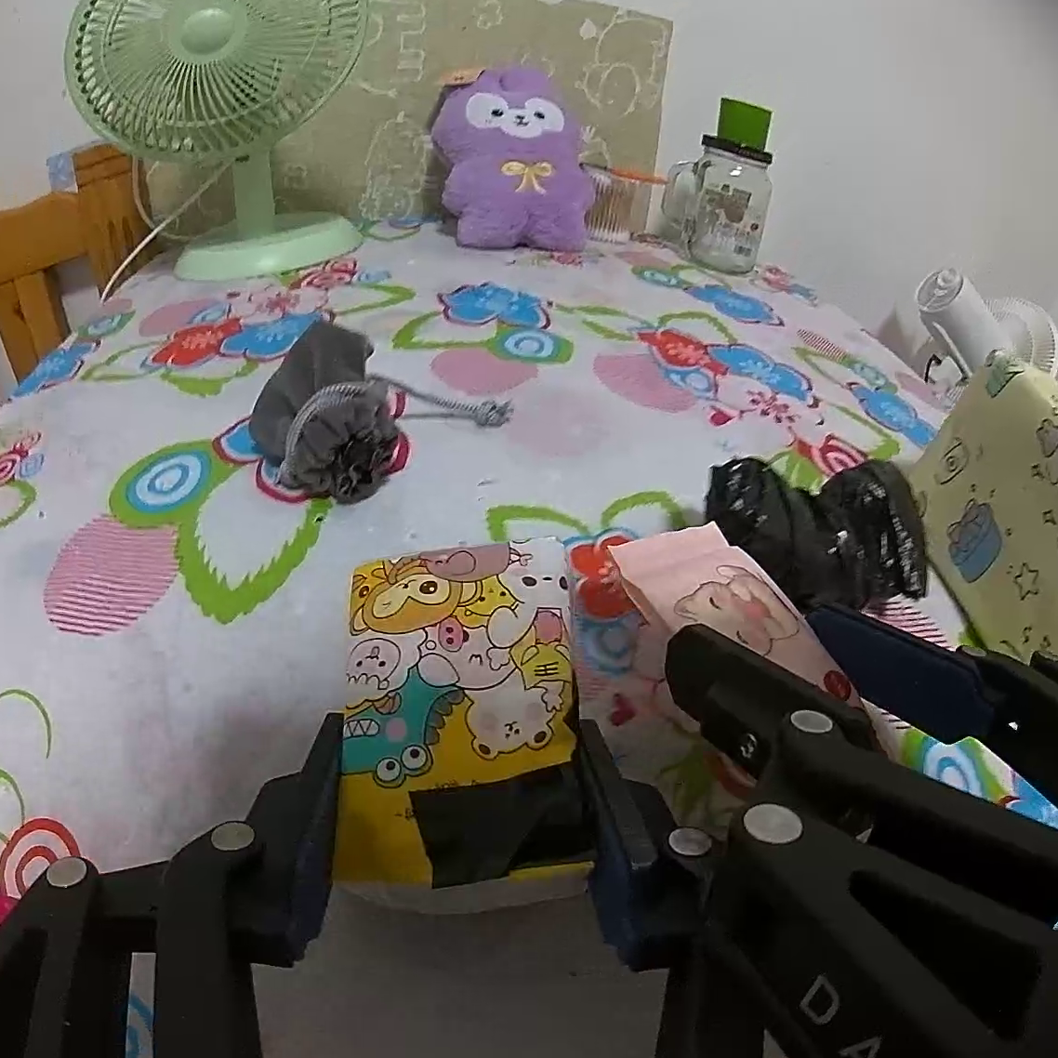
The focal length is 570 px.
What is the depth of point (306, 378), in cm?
18.7
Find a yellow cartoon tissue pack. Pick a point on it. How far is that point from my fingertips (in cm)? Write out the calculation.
Where the fingertips would meet: pixel (454, 731), depth: about 13.1 cm
Yellow cartoon tissue pack: pixel (457, 808), depth: about 9.3 cm
Forward = object depth - fingertip depth = 9.3 - 13.1 = -3.8 cm
Right of the fingertips: about 0.1 cm
Down from the fingertips: about 0.4 cm
Total distance = sqrt(forward^2 + right^2 + down^2) = sqrt((-3.8)^2 + 0.1^2 + 0.4^2) = 3.8 cm
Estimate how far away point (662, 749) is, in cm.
14.3
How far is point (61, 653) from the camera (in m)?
0.155
